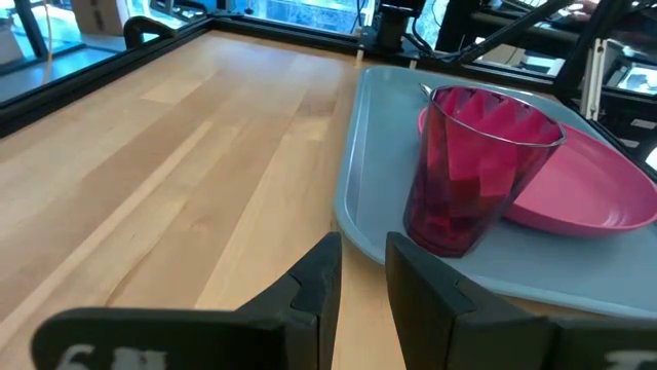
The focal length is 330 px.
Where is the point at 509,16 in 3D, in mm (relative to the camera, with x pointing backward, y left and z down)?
(-943, -511, -489)

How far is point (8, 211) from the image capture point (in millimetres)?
245

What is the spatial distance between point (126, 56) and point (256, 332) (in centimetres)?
55.7

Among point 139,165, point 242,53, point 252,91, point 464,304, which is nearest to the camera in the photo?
point 464,304

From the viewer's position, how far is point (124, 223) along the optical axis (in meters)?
0.26

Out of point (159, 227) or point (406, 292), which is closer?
point (406, 292)

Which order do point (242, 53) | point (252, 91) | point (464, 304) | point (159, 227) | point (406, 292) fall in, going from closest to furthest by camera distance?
point (464, 304) < point (406, 292) < point (159, 227) < point (252, 91) < point (242, 53)

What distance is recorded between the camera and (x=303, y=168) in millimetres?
354

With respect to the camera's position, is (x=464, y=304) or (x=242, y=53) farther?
(x=242, y=53)

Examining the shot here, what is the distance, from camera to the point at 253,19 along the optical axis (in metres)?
0.73

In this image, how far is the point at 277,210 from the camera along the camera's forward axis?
0.974ft

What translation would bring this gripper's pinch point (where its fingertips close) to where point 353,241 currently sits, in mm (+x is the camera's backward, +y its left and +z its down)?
(-145, -7, 22)

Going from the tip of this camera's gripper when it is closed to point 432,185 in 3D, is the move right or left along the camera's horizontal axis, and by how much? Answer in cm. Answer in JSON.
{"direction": "right", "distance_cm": 6.5}

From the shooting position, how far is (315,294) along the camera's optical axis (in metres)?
0.06

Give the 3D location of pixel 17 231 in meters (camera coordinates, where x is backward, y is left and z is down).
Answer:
(-0.232, 0.222, 0.031)

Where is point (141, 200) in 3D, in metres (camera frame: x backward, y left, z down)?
(-0.276, 0.159, 0.011)

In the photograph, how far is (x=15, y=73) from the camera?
194.1 cm

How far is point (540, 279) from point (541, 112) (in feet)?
0.45

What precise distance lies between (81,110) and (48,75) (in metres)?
2.14

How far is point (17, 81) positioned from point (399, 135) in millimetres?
2411

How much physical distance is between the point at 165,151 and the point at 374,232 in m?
0.22

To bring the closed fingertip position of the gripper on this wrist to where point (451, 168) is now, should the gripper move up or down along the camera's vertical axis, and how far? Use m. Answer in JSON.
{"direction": "up", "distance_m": 0.033}

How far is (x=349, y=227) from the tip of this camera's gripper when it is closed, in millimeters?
155

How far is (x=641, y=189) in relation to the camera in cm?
34.2

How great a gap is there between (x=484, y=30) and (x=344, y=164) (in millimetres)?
883

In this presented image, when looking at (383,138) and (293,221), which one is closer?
(293,221)

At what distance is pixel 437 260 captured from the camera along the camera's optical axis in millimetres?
82
